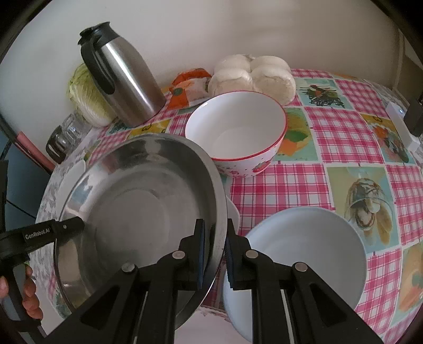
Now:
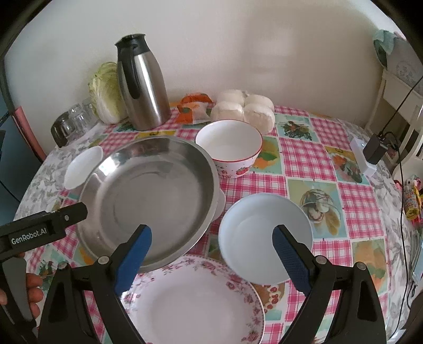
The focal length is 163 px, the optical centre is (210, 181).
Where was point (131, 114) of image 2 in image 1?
[119, 111]
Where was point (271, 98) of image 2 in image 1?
[283, 58]
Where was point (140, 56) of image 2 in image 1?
[109, 45]
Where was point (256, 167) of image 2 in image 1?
[282, 154]
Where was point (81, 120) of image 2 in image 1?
[72, 131]
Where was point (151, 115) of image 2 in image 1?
[140, 107]
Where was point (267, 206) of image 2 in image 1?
[306, 227]
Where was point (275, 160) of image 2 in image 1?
[306, 140]
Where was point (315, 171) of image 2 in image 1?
[358, 151]
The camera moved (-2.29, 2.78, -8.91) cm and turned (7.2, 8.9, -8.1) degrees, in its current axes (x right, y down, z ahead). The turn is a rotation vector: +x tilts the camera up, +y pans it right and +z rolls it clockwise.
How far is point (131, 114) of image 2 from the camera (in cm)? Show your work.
Match in image 1: (119, 111)
Lens distortion: too large to triangulate
Depth by eye: about 38.2 cm
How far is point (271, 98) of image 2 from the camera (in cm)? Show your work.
Match in image 1: (283, 58)
Lens distortion: too large to triangulate
Depth by eye: about 46.6 cm
